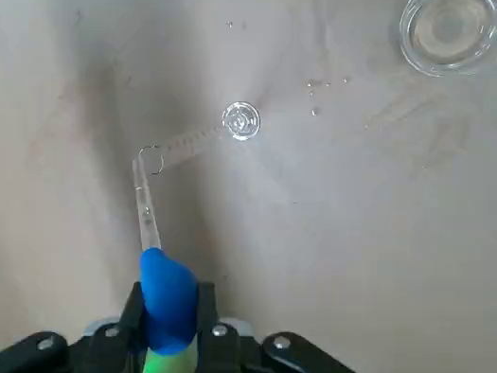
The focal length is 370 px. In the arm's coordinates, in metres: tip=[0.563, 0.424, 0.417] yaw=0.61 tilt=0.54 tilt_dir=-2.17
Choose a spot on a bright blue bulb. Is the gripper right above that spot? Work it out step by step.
Bright blue bulb: pixel (164, 292)
Where the gripper would land: (339, 131)
Offset right in the image ≈ 0.006 m (measured in the arm's xy plane; from this camera angle, the point appears left of the landing spot)
Offset up in the image ≈ 0.018 m (measured in the arm's xy plane; from this camera angle, the point appears below the landing spot)
Image right, in the arm's axes = (cos(yaw), sin(yaw)) = (cos(0.61), sin(0.61)) = (0.820, 0.573)
Image up, in the arm's axes = (-sin(yaw), cos(yaw)) = (-0.573, 0.820)
Move = offset right × image right + offset up × image up = 0.006 × (0.820, 0.573) + 0.018 × (-0.573, 0.820) = (-0.005, 0.018) m
New position = tip + move = (0.563, 0.424) + (-0.005, 0.018) = (0.558, 0.442) m
Distance to move = √((-0.005)² + 0.018²) = 0.019 m
Lined up (within 0.02 m)? 0.019 < 0.02, so yes
